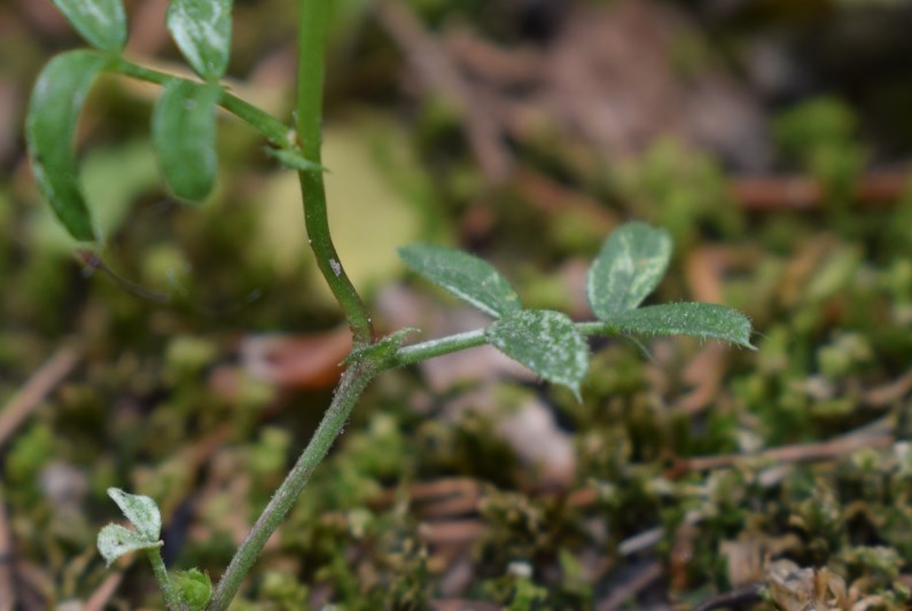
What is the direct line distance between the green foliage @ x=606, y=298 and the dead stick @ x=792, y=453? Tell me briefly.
Roughly 31 mm in a straight line.

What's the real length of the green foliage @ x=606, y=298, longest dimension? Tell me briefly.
It measures roughly 26 mm.

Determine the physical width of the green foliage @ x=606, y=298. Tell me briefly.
The green foliage @ x=606, y=298: about 12 mm.

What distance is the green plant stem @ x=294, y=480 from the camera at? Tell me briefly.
Looks like 97 mm.

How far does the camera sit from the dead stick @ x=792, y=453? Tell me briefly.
The camera is 120 mm from the dead stick @ x=792, y=453.

